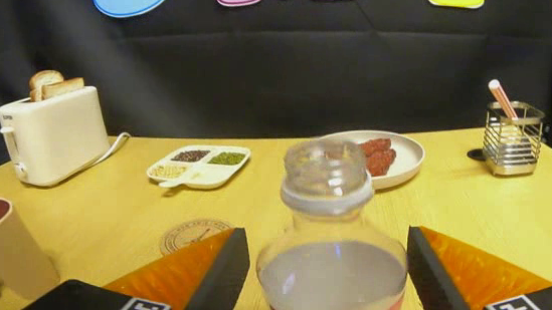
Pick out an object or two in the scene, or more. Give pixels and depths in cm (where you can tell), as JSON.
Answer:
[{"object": "holder", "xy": [513, 137], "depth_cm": 36.4}, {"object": "bottle", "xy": [332, 287], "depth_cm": 11.2}, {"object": "toaster", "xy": [52, 133], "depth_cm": 47.8}, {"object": "plate", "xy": [391, 158], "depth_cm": 45.5}, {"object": "cup", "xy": [2, 244]}, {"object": "coaster", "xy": [190, 234], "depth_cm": 34.9}]

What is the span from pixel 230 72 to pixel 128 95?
299 millimetres

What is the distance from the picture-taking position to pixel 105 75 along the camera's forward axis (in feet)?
2.570

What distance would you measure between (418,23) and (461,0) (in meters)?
0.127

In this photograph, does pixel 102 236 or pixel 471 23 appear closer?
pixel 102 236

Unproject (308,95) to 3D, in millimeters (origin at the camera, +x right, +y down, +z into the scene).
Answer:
(70, -150, 717)

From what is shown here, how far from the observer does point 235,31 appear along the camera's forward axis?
685 mm

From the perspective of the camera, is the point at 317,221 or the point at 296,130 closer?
the point at 317,221

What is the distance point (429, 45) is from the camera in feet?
2.057

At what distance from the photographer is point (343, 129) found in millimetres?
737

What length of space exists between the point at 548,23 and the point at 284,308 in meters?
0.905

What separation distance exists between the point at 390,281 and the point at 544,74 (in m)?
0.843

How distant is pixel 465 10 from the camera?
579 mm

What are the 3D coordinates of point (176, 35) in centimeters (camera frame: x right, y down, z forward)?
(-24.7, -31.0, 71.0)

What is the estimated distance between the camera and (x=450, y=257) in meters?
0.110

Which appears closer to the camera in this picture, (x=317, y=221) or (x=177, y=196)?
(x=317, y=221)

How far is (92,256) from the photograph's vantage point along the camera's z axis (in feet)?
1.023

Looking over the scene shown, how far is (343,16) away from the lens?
63.2 centimetres
